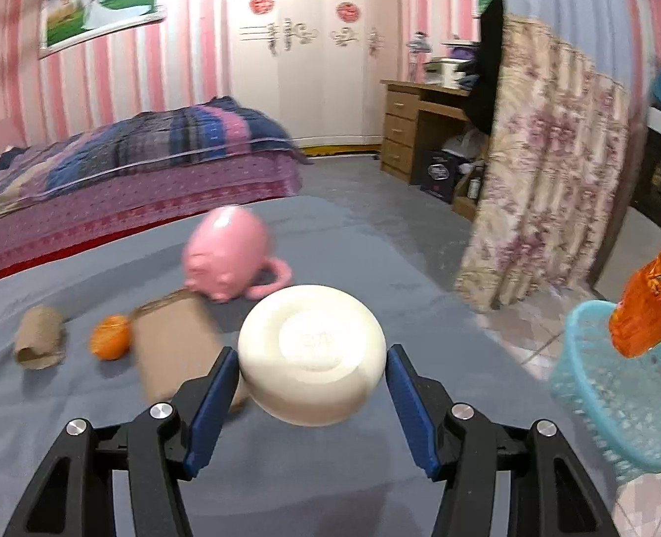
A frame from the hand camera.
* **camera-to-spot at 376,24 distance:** 2.1 m
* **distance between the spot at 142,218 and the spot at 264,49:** 1.8 m
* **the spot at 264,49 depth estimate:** 1.9 m
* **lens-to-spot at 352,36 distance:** 2.1 m
